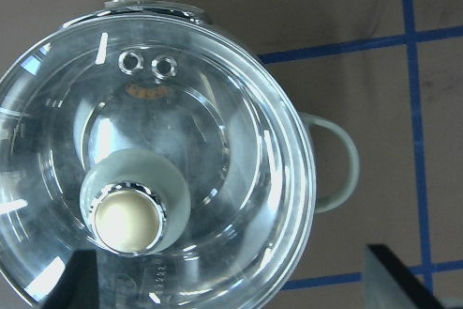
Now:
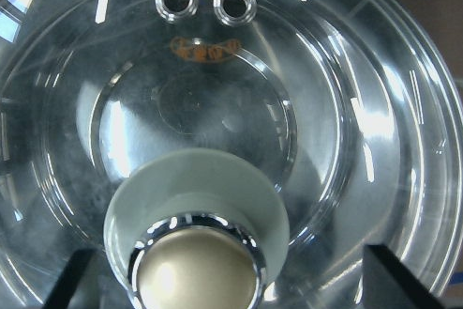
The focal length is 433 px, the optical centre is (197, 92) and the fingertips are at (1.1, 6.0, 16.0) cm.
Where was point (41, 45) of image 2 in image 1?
[51, 81]
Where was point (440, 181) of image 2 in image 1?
[301, 179]
